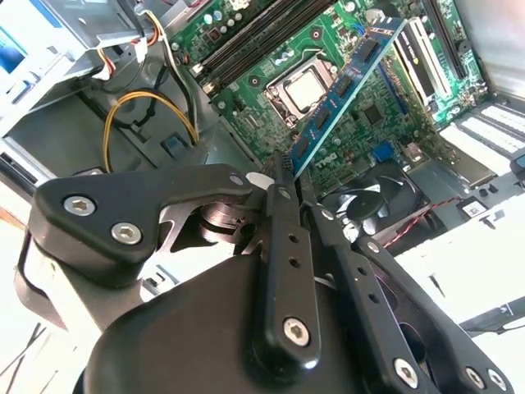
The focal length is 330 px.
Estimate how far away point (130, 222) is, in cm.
7.8
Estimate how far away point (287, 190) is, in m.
0.133
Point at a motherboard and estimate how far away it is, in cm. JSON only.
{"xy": [267, 59], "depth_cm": 32.5}
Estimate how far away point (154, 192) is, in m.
0.091
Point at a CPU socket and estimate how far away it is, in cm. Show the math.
Pixel: (294, 93)
Edge pixels: (275, 109), (331, 64)
Apparent size = sqrt((331 - 275)**2 + (109 - 64)**2) = 72 px
Actual size ~ 7.2 cm
Depth = focal length * actual size / apparent size = 330 * 7.2 / 72 = 33.0 cm
